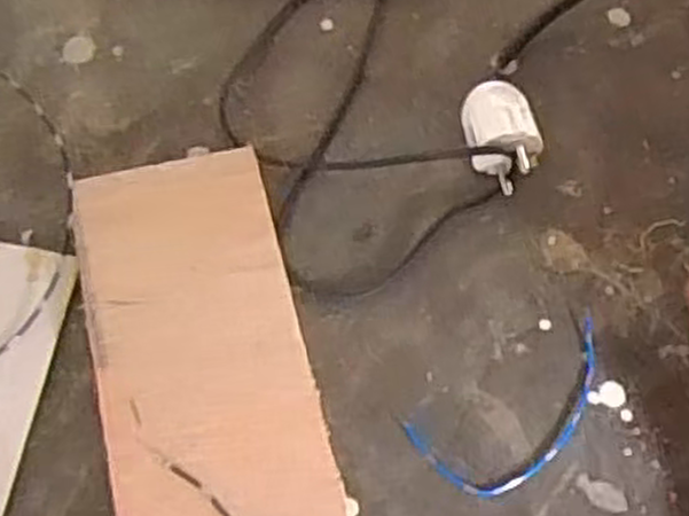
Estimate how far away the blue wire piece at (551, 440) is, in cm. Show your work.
Edges: (407, 439), (594, 334)
Actual size ≈ 9.9 cm
Size in the image = sqrt((594 - 407)^2 + (439 - 334)^2) = 214 px
Focal length ≈ 900 px
Distance = focal length * actual size / size in the image = 900 * 9.9 / 214 = 41.6 cm
